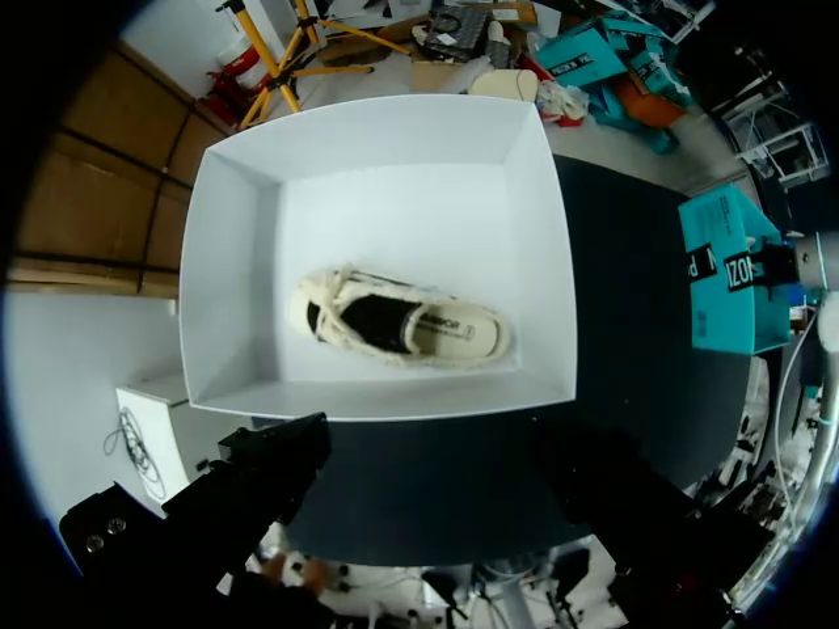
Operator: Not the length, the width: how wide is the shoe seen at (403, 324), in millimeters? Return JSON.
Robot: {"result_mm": 80}
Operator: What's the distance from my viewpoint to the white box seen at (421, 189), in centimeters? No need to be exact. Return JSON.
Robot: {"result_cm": 34}
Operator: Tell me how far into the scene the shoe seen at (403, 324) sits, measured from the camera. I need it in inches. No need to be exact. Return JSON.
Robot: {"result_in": 10}
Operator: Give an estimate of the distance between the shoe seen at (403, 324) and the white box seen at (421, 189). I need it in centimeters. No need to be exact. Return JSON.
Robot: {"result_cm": 20}
